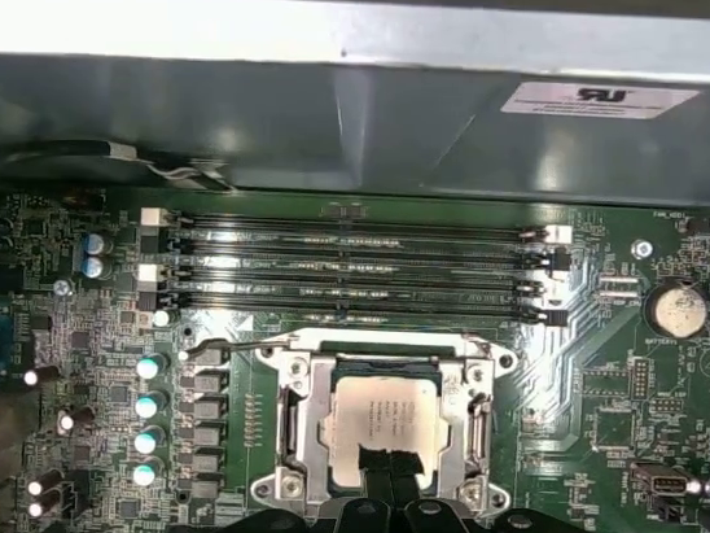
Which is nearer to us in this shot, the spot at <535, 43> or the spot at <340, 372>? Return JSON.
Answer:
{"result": "spot at <535, 43>"}
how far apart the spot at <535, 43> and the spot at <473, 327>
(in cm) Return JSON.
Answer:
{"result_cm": 15.9}
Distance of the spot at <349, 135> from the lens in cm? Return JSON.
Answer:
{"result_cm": 12.7}
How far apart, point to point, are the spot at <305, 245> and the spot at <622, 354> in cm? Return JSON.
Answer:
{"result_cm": 13.5}
